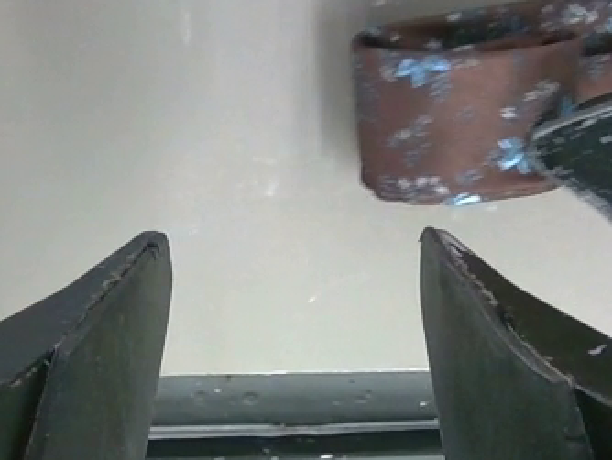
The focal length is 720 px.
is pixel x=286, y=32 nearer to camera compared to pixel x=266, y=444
Yes
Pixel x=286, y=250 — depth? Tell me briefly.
The camera is separated from pixel x=286, y=250 by 26.2 centimetres.
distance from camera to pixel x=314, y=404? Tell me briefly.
The depth of pixel x=314, y=404 is 29.9 centimetres.
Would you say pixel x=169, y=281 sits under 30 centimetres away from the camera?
Yes
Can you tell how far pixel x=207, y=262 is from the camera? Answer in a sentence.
The distance between the camera and pixel x=207, y=262 comes out to 25.9 centimetres.
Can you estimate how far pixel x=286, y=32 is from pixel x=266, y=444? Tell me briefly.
As the crow flies, pixel x=266, y=444 to pixel x=286, y=32 is 16.8 centimetres.
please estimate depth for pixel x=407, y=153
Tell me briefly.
The distance from the camera to pixel x=407, y=153 is 21.6 centimetres.
